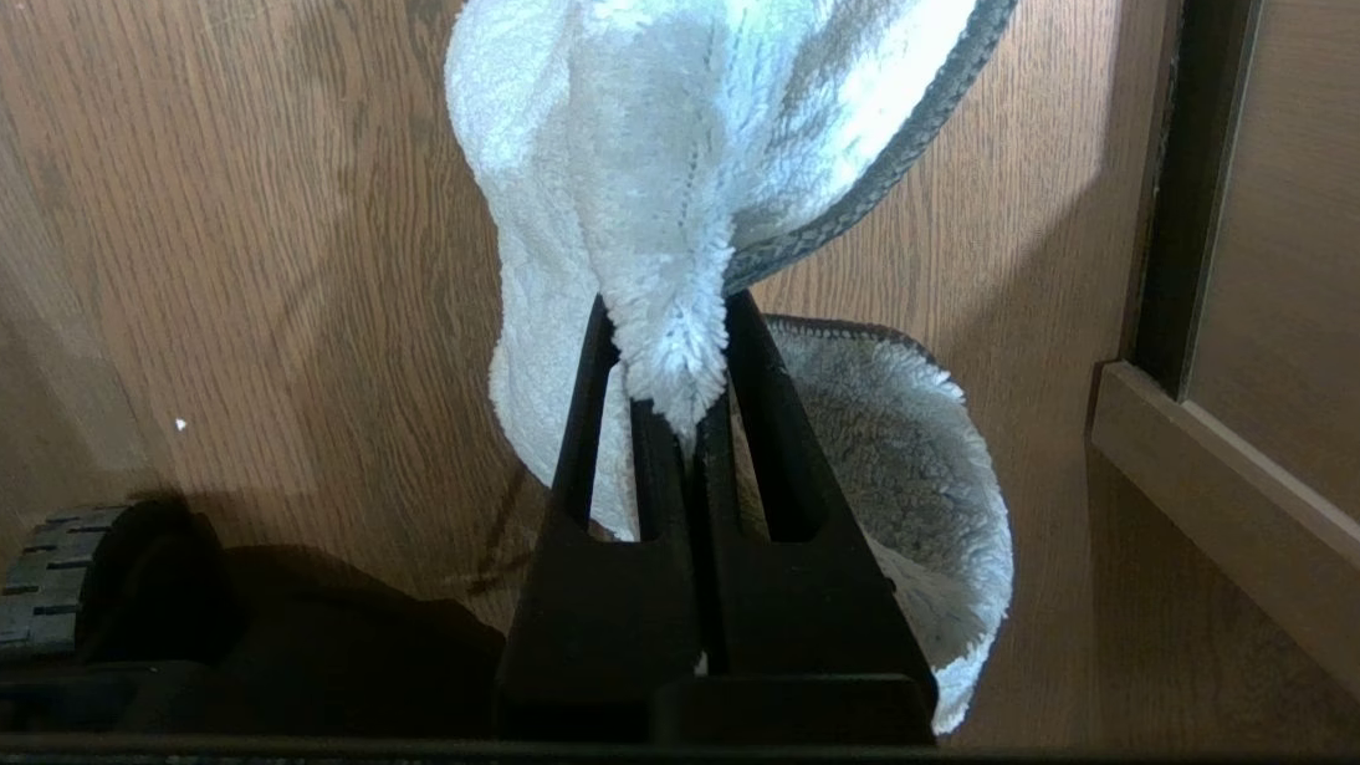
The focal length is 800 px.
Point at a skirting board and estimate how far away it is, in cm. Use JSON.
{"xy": [1284, 542], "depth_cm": 40.6}
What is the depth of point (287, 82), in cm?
42.9
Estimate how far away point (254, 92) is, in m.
0.431
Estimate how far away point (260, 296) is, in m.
0.481
